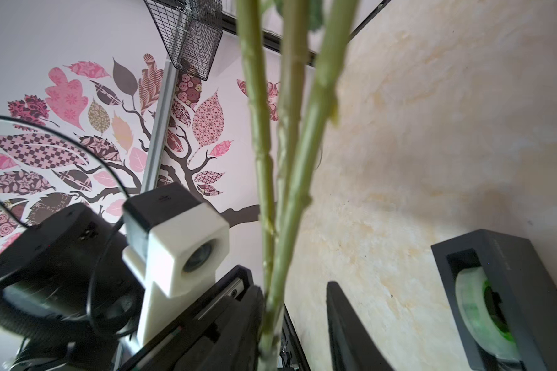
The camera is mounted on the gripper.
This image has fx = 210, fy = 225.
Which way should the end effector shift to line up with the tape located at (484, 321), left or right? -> Right
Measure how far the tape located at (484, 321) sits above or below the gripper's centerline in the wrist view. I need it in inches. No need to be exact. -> Down: 2 inches
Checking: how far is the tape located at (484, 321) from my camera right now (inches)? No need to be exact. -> 5 inches
